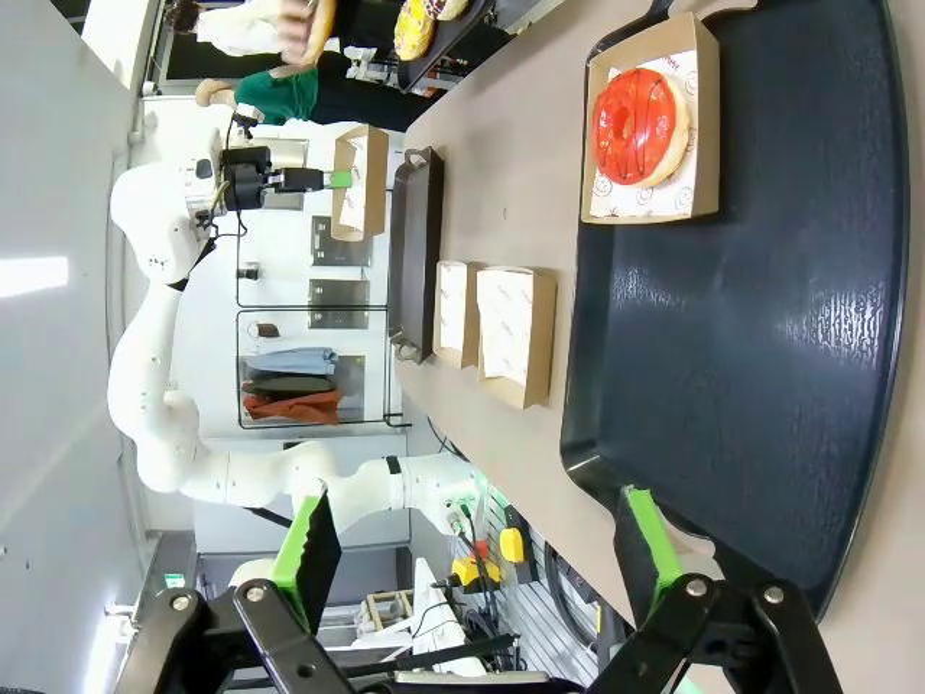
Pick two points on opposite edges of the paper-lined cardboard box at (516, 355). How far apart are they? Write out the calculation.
True span ~ 15.0 cm
Edges: (516, 268), (516, 407)
Apparent span = 407 - 268 = 139 px
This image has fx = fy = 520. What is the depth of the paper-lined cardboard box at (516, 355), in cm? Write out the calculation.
Depth = focal length * true span / apparent span = 520 * 15.0 / 139 = 56.1 cm
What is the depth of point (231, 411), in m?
4.172
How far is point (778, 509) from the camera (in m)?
0.266
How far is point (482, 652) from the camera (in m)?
0.764
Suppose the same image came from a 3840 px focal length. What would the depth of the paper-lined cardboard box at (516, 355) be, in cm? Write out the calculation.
Depth = focal length * true span / apparent span = 3840 * 15.0 / 139 = 414.4 cm
